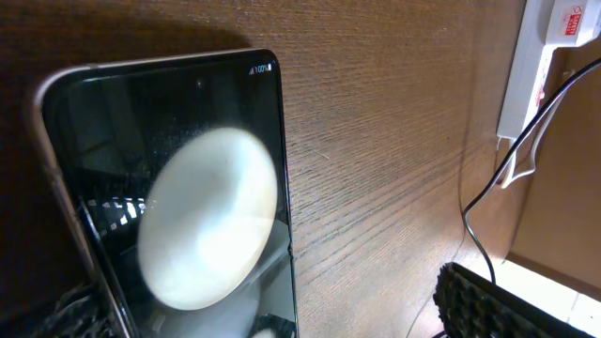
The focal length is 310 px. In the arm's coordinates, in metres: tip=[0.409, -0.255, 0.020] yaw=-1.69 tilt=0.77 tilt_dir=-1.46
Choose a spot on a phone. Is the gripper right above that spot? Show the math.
Phone: at (117, 114)
Going straight down, the gripper lands at: (253, 247)
Gap right in the image ≈ -0.037 m
Gap up in the image ≈ 0.052 m
Image right, in the arm's axes = (cos(yaw), sin(yaw)) = (cos(-1.69), sin(-1.69)) = (-0.119, -0.993)
Image up, in the arm's axes = (-sin(yaw), cos(yaw)) = (0.993, -0.119)
Move = gap right × image right + gap up × image up = -0.037 × (-0.119, -0.993) + 0.052 × (0.993, -0.119) = (0.056, 0.031) m
Goal = tip + move = (0.409, -0.255) + (0.056, 0.031) = (0.465, -0.224) m
Distance to move = √(0.056² + 0.031²) = 0.064 m
Lined up (within 0.02 m)? 0.064 ≥ 0.02, so no
